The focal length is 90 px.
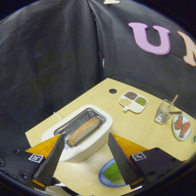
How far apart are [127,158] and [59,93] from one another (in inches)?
26.15

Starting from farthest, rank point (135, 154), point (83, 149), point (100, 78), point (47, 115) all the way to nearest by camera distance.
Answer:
point (100, 78) → point (47, 115) → point (83, 149) → point (135, 154)

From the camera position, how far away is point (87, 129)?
17.6 centimetres

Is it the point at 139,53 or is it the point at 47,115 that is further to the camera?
the point at 47,115

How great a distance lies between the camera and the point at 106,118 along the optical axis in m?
0.238

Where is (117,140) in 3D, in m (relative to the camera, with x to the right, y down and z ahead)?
(0.031, 0.071, 0.114)

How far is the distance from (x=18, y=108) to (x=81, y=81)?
564 millimetres

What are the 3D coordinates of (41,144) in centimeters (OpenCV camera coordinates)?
(-7.2, 7.2, 8.5)

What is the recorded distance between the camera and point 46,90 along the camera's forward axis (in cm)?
54.5

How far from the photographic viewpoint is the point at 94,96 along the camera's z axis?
0.570 meters

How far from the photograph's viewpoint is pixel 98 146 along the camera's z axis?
0.253 m

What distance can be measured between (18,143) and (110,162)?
2.708 feet

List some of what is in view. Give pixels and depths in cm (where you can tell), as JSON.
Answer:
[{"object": "wire holder", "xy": [163, 112]}, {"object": "leafy greens", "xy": [113, 172]}, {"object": "white divided dish", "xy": [133, 101], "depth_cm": 48.1}, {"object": "pale plate", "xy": [182, 126]}, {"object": "white toaster", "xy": [88, 141], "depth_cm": 18.6}, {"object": "blue plate", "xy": [103, 176]}]

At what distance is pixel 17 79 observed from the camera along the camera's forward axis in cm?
35.6

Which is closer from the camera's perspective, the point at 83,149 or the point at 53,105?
the point at 83,149

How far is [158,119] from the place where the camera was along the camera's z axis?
0.358m

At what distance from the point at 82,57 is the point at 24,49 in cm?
44.0

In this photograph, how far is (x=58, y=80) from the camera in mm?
590
